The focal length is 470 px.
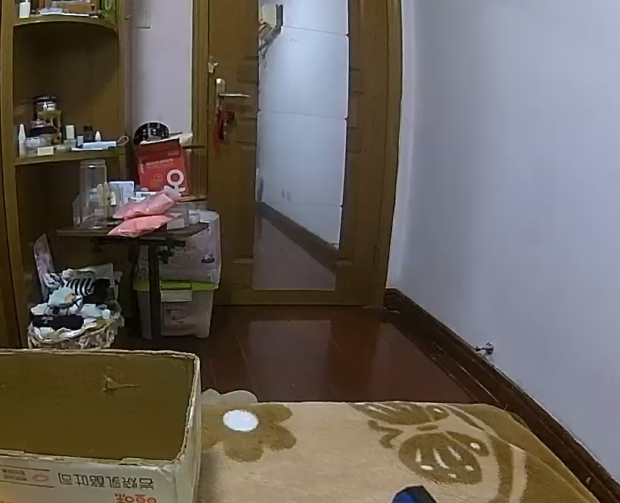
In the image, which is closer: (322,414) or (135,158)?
(322,414)

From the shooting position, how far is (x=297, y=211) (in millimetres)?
2124

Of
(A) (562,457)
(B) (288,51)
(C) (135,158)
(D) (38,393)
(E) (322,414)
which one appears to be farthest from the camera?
(B) (288,51)

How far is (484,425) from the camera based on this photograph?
51.6 cm

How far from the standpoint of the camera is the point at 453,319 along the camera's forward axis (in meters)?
1.82

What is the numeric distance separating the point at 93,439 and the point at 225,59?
1.79 meters

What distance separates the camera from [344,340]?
1882 mm

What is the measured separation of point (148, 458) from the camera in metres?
0.37

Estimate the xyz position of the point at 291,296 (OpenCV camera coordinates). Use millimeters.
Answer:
(-85, 211, 2174)

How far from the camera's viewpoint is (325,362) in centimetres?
167.0

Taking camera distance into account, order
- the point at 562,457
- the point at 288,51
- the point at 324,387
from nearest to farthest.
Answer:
the point at 562,457 < the point at 324,387 < the point at 288,51

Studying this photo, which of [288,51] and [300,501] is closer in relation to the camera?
[300,501]

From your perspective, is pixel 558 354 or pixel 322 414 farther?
pixel 558 354

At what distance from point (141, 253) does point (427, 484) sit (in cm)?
139.1

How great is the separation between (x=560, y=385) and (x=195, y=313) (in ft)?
4.10

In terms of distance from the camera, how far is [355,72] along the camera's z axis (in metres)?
2.01

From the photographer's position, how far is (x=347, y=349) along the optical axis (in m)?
1.81

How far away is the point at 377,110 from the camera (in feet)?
6.79

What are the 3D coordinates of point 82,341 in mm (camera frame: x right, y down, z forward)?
(-640, 242, 1189)

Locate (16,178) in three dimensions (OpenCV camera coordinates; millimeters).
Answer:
(-821, -251, 1155)

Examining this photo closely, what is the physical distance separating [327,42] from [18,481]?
82.68 inches

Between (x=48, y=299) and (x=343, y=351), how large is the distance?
1097 mm

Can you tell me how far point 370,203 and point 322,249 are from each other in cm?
31.6
